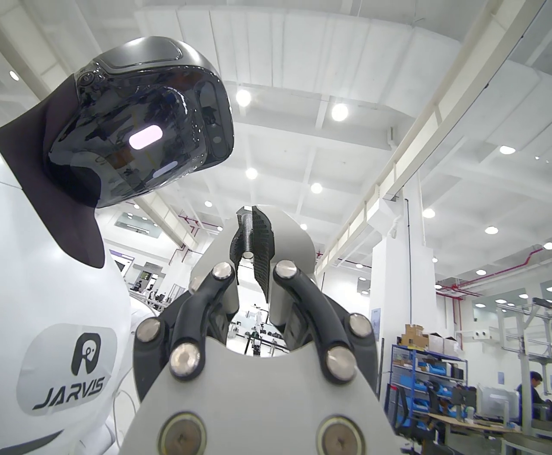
Query: Which is closest to the camera between pixel x=332, y=64 and pixel x=173, y=230? Return JSON.
Result: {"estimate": "pixel x=332, y=64"}
Query: From where this photo was taken, how far away is pixel x=429, y=384 in metres? Return JSON.
Result: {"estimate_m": 3.48}
Query: Could you estimate how far pixel x=406, y=78 is from the camera in metres? Return JSON.
Result: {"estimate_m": 3.12}
Query: depth of pixel x=437, y=382
Report lengths in metres. Return JSON.
Result: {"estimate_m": 3.50}
Query: Tell me the distance from the viewpoint to pixel x=393, y=208. Report lengths in metres. Return JSON.
Result: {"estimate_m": 4.36}
Query: How much distance separates the camera from pixel x=249, y=150 in metres? Return JSON.
Result: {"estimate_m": 4.78}
